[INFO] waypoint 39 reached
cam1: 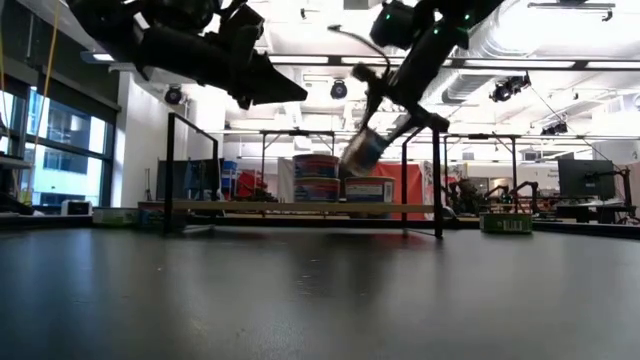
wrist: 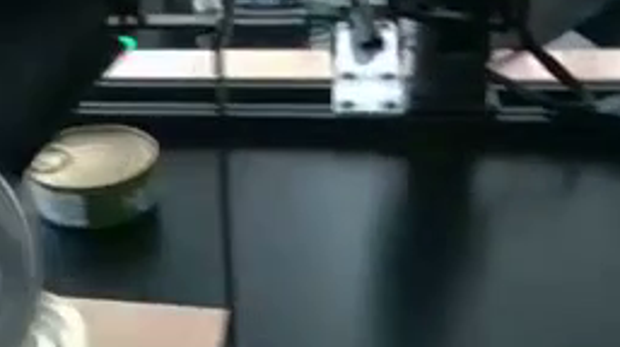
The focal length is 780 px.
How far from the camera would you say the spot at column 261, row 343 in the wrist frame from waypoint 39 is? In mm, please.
Close to 393 mm.
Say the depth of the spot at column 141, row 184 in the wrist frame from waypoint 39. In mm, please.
Approximately 489 mm.
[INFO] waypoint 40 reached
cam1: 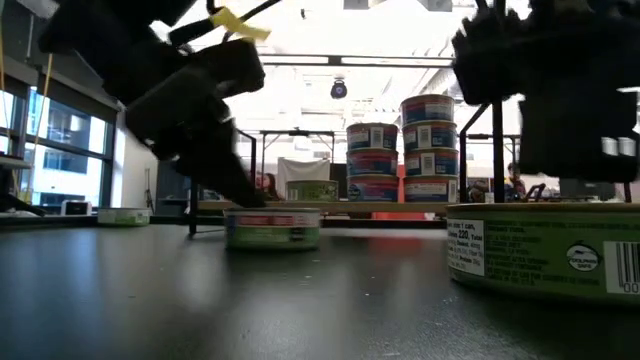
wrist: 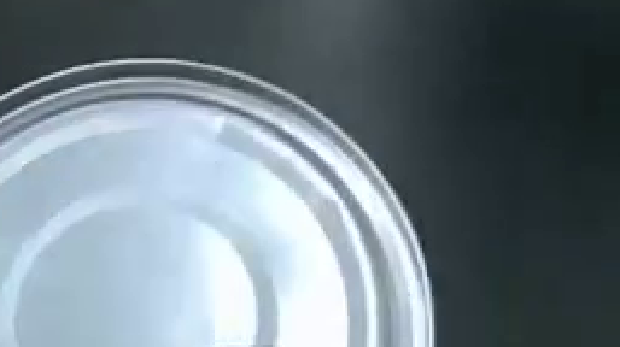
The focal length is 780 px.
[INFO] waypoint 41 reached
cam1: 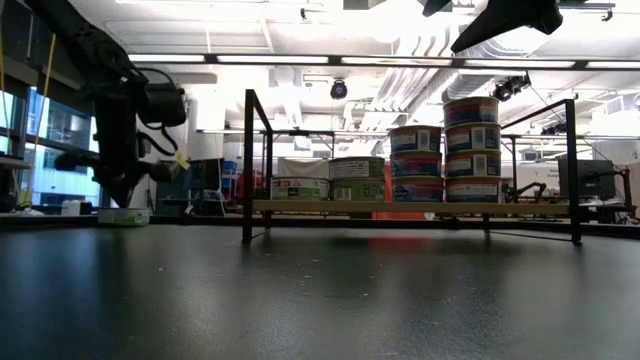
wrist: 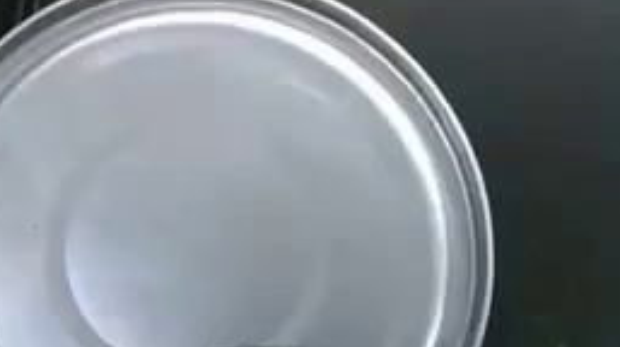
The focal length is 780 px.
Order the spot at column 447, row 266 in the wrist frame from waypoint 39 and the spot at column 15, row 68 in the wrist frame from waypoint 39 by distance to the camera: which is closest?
That's the spot at column 15, row 68 in the wrist frame from waypoint 39.
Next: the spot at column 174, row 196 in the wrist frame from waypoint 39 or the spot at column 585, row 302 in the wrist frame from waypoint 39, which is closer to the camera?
the spot at column 585, row 302 in the wrist frame from waypoint 39
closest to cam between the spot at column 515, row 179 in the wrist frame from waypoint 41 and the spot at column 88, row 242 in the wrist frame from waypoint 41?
Pretty sure it's the spot at column 88, row 242 in the wrist frame from waypoint 41.
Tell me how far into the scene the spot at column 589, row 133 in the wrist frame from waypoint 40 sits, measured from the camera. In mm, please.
149 mm.
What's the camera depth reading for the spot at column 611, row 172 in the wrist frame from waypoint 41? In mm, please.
Looks like 144 mm.
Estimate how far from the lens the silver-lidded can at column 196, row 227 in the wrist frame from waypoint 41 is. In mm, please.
Depth: 104 mm.
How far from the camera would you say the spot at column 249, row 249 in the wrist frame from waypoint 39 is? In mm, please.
Roughly 466 mm.
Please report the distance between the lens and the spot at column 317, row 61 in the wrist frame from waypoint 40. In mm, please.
151 mm or so.
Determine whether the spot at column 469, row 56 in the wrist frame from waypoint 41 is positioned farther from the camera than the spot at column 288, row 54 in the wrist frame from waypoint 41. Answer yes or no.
Yes.
